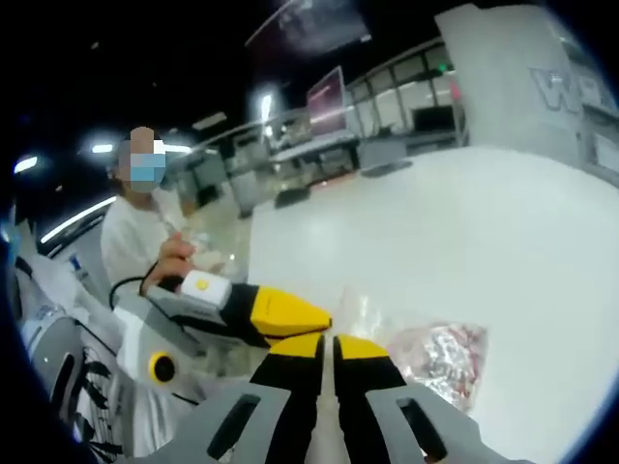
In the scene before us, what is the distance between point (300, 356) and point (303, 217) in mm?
328

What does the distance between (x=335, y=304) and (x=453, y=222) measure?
0.197 meters

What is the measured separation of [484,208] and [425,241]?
0.482 feet

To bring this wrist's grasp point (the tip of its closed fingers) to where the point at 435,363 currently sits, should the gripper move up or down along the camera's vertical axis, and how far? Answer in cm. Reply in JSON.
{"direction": "down", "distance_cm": 2.5}

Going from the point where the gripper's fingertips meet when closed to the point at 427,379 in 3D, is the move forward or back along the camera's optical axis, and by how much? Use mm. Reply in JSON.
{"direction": "back", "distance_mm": 34}

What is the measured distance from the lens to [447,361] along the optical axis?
0.098 metres

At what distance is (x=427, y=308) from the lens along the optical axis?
0.470 feet

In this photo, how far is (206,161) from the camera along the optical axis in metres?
3.427

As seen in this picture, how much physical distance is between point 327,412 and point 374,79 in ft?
16.869

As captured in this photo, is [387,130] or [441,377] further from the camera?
[387,130]

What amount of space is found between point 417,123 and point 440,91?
2.717 feet

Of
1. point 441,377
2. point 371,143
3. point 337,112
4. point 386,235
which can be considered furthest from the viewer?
point 371,143

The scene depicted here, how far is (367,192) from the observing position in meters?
0.440

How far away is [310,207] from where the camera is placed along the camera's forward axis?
445 millimetres

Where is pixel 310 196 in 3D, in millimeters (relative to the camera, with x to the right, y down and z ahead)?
(-31, -113, 521)

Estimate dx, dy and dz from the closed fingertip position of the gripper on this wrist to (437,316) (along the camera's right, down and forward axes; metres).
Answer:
(0.077, 0.004, 0.005)

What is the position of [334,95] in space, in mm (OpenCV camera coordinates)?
(38, -486, 560)

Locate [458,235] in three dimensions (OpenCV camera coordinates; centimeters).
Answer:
(16.8, -0.6, 21.3)

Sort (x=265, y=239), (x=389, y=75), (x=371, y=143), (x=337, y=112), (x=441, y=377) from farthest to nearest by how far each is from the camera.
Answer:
(x=389, y=75), (x=371, y=143), (x=337, y=112), (x=265, y=239), (x=441, y=377)

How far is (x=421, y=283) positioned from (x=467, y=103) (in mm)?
2805

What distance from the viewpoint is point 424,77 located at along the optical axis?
2.498 m

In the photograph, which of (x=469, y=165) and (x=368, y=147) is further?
(x=368, y=147)

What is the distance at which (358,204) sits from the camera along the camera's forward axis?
1.276 feet

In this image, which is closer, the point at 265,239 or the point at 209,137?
the point at 265,239

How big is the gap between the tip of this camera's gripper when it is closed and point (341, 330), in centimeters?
2.8

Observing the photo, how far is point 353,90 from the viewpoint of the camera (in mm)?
4100

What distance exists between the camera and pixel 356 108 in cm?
440.1
